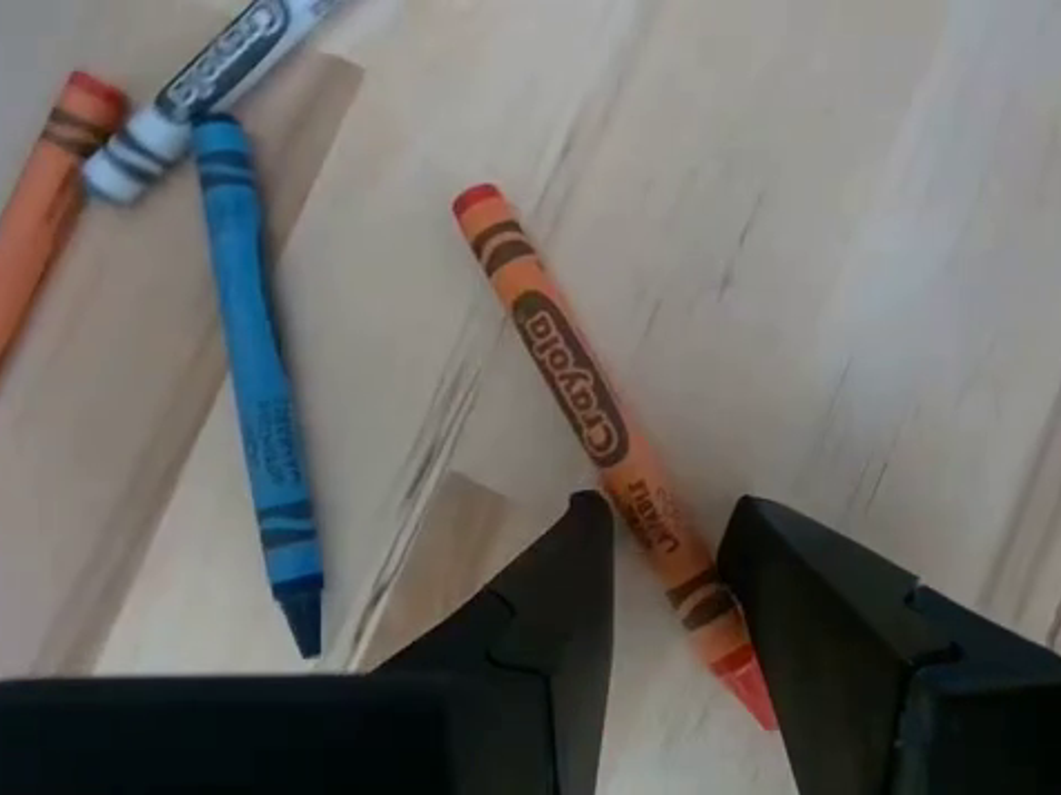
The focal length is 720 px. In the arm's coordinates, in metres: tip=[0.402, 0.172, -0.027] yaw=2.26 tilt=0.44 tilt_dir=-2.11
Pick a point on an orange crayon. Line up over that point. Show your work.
Orange crayon: pixel (616, 444)
Where the gripper would land: (692, 522)
Gap right in the picture ≈ -0.008 m
Gap up in the picture ≈ 0.012 m
Picture right, in the arm's axes = (cos(yaw), sin(yaw)) = (cos(2.26), sin(2.26)) = (-0.636, 0.772)
Picture up, in the arm's axes = (-sin(yaw), cos(yaw)) = (-0.772, -0.636)
Move = gap right · picture right + gap up · picture up = -0.008 · (-0.636, 0.772) + 0.012 · (-0.772, -0.636) = (-0.004, -0.014) m
New position = tip + move = (0.402, 0.172) + (-0.004, -0.014) = (0.398, 0.158) m
Length of the move = √((-0.004)² + (-0.014)²) = 0.015 m
Lined up to begin with (within 0.02 m)? 0.015 < 0.02, so yes
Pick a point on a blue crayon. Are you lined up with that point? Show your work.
Blue crayon: pixel (275, 453)
Where the gripper would land: (692, 522)
Gap right in the picture ≈ -0.052 m
Gap up in the picture ≈ 0.011 m
Picture right, in the arm's axes = (cos(yaw), sin(yaw)) = (cos(2.26), sin(2.26)) = (-0.636, 0.772)
Picture up, in the arm's axes = (-sin(yaw), cos(yaw)) = (-0.772, -0.636)
Move = gap right · picture right + gap up · picture up = -0.052 · (-0.636, 0.772) + 0.011 · (-0.772, -0.636) = (0.025, -0.047) m
New position = tip + move = (0.402, 0.172) + (0.025, -0.047) = (0.427, 0.125) m
Length of the move = √(0.025² + (-0.047)²) = 0.053 m
Lined up (within 0.02 m)? 0.053 ≥ 0.02, so no
